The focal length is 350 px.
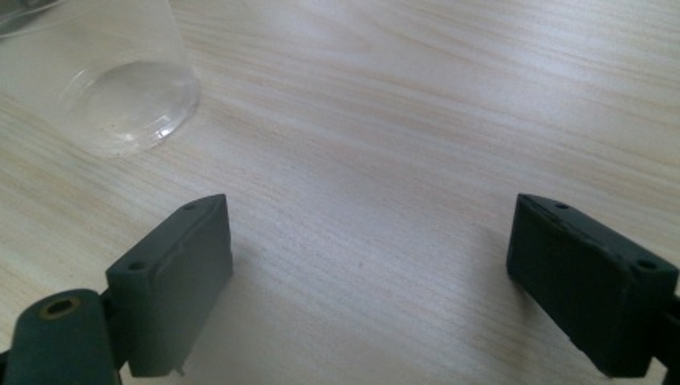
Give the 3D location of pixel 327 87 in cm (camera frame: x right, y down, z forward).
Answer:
(-0.4, -4.1, 13.6)

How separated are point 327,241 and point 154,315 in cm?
5.4

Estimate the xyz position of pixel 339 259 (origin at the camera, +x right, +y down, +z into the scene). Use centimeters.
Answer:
(0.0, 2.0, 10.3)

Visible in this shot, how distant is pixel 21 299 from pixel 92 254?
20 mm

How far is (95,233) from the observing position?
4.21 inches

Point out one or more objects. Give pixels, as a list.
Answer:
- cup [103,79]

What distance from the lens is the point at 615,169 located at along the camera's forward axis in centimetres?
11.7

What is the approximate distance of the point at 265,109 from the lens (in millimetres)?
131

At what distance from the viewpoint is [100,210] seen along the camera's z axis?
0.111 m

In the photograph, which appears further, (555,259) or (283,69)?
(283,69)

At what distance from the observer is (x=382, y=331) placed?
0.305ft

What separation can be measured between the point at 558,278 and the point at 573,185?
2.27 inches

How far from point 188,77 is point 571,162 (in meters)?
0.142

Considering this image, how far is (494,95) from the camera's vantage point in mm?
134

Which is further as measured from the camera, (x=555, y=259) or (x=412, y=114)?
(x=412, y=114)

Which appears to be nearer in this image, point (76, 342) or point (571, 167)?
point (76, 342)

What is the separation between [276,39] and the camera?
150mm

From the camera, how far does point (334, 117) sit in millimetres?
129
